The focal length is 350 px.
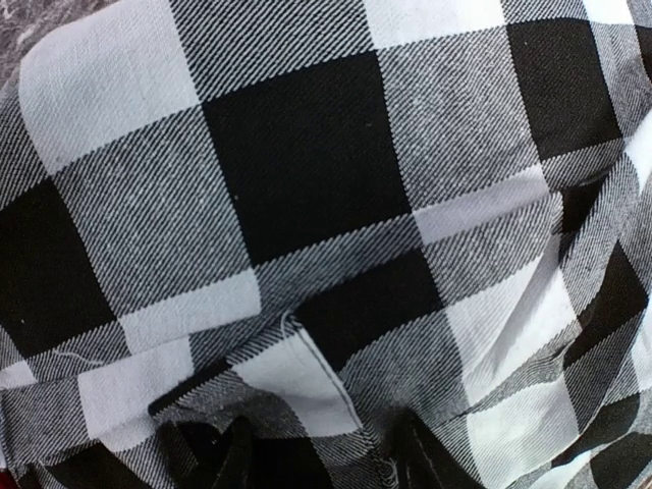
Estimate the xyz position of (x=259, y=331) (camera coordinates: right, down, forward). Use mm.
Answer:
(-13, 19, 75)

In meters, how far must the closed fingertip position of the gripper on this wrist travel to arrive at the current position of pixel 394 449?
0.02

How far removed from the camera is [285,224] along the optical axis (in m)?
0.07

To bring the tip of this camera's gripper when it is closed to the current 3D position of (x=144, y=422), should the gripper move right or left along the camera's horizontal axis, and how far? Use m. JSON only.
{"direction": "left", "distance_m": 0.049}

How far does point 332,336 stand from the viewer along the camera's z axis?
0.250 feet

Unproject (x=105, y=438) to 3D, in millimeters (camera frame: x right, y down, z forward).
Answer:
(-59, 54, 75)

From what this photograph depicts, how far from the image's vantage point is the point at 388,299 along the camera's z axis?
0.08m

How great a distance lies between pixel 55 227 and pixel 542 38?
5.11 inches

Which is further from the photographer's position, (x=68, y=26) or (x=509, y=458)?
(x=509, y=458)

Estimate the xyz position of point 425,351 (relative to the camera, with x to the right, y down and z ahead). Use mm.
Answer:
(26, 25, 79)

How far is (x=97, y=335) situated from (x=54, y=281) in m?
0.02

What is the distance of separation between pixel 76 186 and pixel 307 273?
0.06 metres

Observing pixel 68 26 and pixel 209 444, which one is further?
pixel 209 444

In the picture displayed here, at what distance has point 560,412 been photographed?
0.09 metres

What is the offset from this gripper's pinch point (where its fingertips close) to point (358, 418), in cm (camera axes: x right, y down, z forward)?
(0.8, -1.0, -1.1)

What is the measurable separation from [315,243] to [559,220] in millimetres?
66

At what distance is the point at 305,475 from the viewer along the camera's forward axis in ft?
0.27

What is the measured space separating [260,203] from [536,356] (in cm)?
8.7

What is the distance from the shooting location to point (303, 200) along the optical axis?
0.237ft

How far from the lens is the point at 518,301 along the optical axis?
81mm

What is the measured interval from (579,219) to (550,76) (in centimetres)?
4.0

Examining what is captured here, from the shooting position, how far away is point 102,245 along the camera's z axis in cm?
6.9

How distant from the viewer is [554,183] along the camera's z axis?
0.256 ft

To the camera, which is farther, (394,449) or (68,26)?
(394,449)
